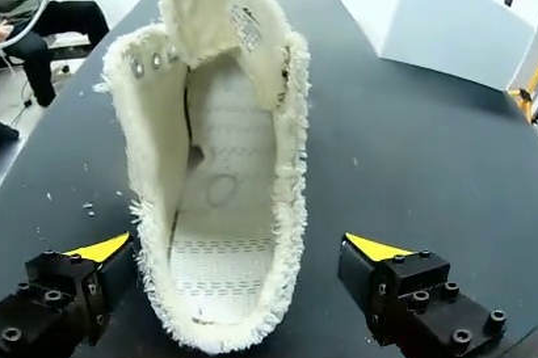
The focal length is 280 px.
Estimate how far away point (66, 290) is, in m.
0.06
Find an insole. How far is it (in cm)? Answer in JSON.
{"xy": [222, 241], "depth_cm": 14.7}
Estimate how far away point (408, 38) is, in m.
0.30
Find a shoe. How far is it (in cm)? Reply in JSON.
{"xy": [207, 84], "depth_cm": 17.9}
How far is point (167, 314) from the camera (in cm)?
9.2
